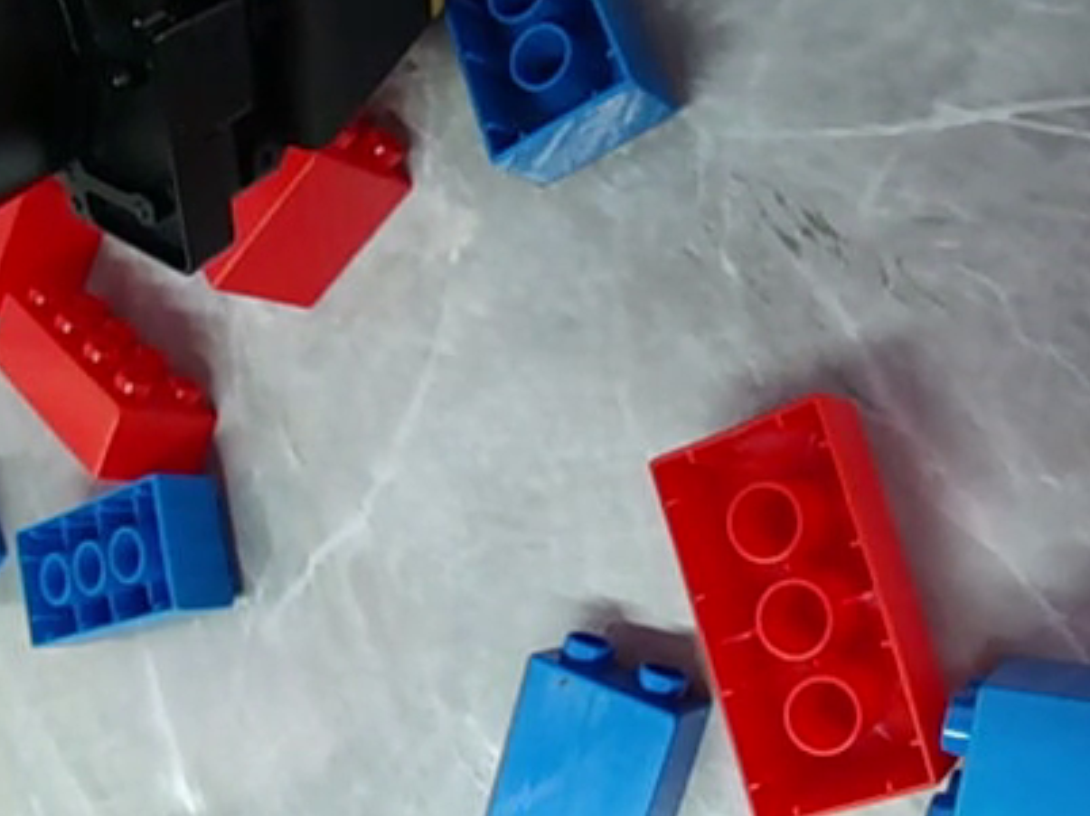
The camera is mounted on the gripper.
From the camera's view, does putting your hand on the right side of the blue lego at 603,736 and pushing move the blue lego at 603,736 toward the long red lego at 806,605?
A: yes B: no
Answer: B
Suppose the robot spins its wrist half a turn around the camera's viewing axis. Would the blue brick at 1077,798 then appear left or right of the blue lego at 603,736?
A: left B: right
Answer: A
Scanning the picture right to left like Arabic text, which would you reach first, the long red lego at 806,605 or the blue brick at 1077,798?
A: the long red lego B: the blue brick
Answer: B
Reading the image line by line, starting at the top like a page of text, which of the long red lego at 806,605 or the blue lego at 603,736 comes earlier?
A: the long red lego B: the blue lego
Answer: A
